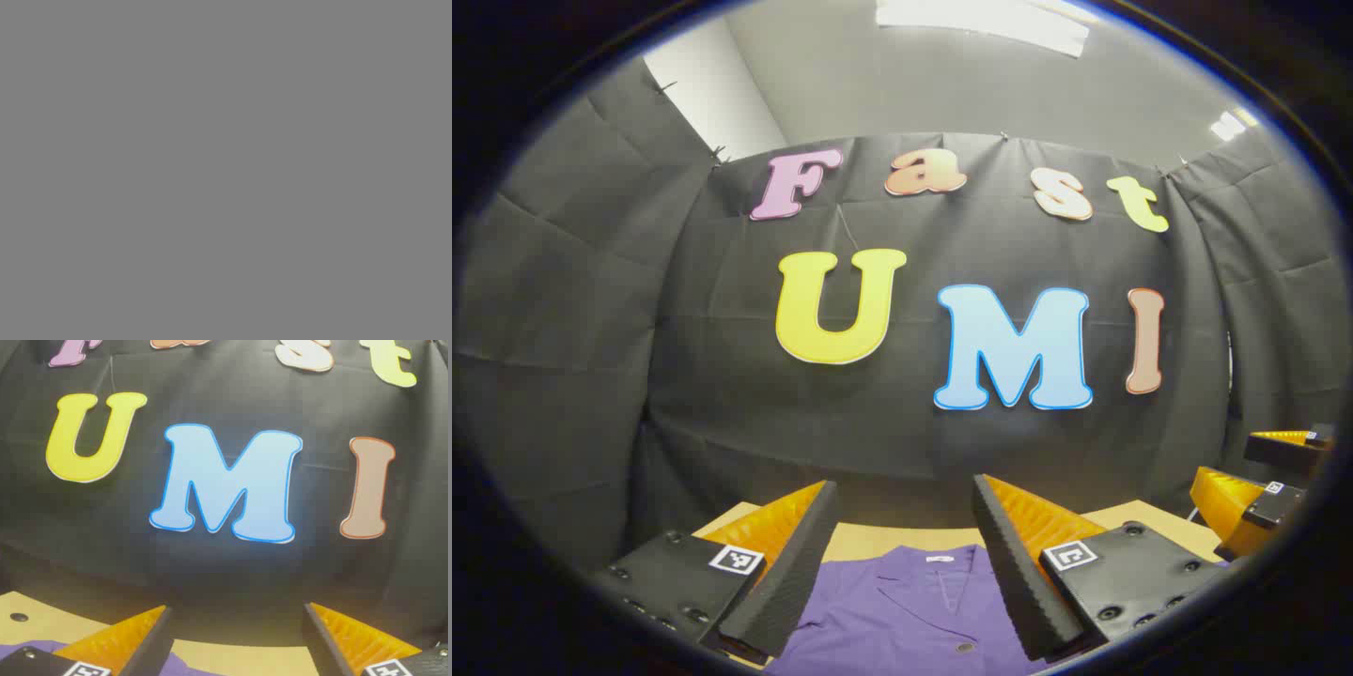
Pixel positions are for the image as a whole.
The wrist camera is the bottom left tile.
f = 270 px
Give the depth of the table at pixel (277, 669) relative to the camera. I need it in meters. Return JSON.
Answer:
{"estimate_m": 0.509}
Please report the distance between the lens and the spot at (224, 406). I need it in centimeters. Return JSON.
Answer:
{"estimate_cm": 65.6}
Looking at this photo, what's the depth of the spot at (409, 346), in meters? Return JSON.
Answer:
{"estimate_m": 0.655}
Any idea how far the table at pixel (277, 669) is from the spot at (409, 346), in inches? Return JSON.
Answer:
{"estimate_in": 50.6}
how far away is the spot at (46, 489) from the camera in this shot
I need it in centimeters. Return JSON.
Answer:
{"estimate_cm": 65.0}
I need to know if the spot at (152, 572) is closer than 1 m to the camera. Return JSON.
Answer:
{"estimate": true}
